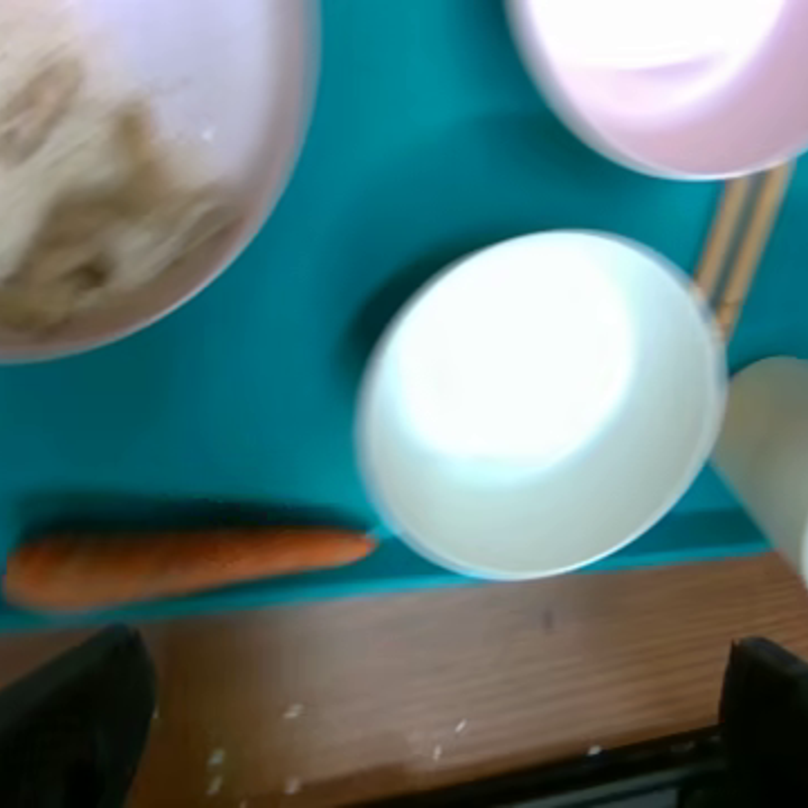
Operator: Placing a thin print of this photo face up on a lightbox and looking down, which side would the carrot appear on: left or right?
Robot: left
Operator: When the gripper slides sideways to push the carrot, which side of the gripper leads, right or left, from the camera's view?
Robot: left
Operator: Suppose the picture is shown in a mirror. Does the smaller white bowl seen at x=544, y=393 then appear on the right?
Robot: no
